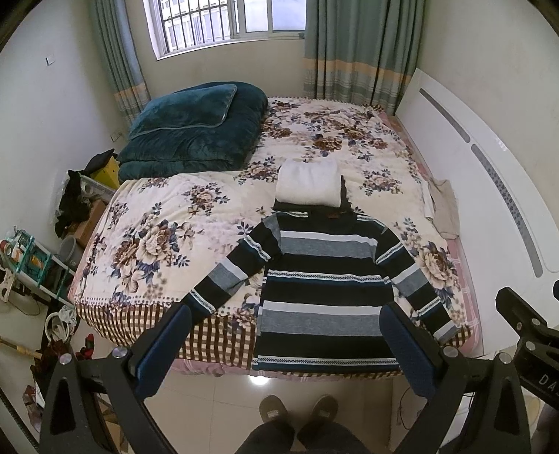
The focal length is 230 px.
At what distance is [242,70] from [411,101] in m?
1.297

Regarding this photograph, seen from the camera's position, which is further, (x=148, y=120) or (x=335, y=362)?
(x=148, y=120)

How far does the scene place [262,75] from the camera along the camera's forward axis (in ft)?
4.954

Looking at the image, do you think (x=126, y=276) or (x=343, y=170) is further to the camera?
(x=343, y=170)

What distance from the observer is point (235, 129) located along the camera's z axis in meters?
1.010

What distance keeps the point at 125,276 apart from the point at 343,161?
3.586ft

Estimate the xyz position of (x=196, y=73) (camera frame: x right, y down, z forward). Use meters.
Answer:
(-0.688, -1.272, 1.465)

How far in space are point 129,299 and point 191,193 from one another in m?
0.530

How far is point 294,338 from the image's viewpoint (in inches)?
23.39

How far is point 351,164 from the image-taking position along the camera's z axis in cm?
102.3

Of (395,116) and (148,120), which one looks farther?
(395,116)

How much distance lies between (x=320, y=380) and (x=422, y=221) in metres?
0.742

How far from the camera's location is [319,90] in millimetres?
1514

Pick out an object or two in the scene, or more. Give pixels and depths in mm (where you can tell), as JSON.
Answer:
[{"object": "folded white garment", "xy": [307, 184], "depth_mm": 853}, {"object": "flowered bed", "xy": [165, 222], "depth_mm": 879}, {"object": "striped sweater", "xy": [320, 293], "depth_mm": 674}, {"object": "beige cloth", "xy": [444, 208], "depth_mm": 841}, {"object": "shelf", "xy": [35, 259]}, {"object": "folded teal quilt", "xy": [194, 134], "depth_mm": 1012}]

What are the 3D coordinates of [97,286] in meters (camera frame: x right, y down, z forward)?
(-0.780, 0.243, 0.712)

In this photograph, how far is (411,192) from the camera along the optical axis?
3.004 ft

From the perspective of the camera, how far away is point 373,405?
76.0cm

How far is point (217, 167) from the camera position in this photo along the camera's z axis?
1.018 meters
